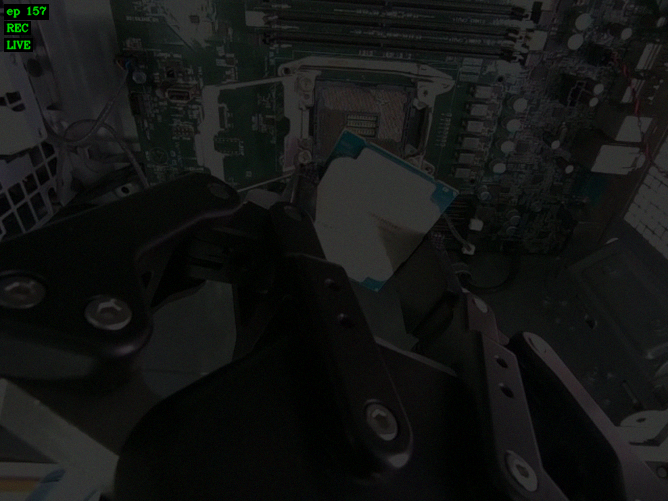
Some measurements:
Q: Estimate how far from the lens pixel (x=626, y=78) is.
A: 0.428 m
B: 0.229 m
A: B
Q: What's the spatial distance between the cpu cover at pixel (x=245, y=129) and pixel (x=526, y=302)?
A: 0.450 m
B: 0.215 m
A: B
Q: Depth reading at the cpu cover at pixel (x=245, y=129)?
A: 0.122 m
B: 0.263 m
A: B
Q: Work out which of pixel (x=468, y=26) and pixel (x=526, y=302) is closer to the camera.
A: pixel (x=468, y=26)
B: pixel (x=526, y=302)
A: A
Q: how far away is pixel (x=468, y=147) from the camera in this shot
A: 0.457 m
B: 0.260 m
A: B
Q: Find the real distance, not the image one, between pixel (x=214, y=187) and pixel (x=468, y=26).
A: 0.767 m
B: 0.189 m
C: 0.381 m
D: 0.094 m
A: B
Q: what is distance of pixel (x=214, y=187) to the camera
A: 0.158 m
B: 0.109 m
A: B
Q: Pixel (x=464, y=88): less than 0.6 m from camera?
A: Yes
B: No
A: A
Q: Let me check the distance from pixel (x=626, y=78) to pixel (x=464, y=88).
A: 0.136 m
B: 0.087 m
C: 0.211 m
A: B
